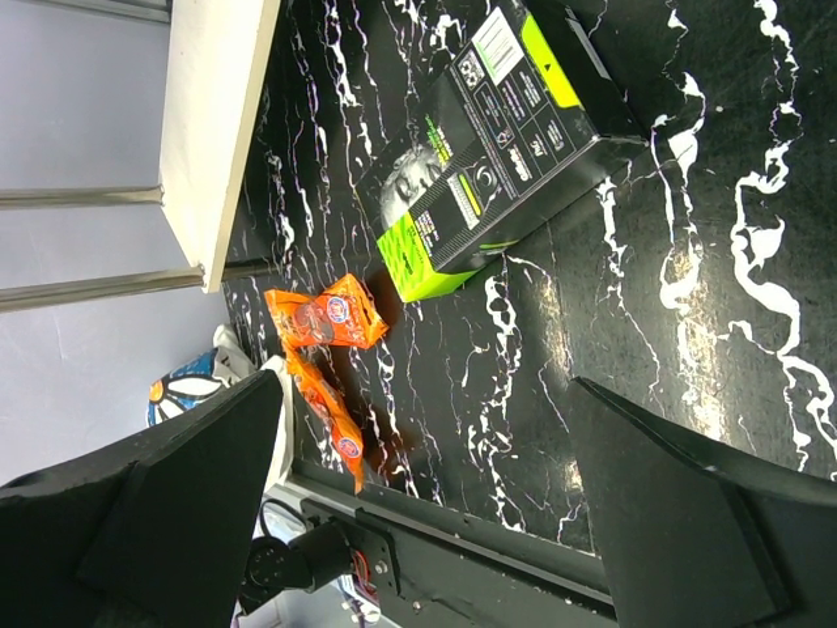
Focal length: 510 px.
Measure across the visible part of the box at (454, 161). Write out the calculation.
Physical span: about 18.2 cm
Edges: (371, 223), (596, 57)
Apparent span = sqrt((596 - 371)^2 + (223 - 57)^2) = 280 px
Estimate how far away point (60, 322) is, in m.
0.681
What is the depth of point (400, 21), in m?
0.397
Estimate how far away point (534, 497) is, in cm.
38.6
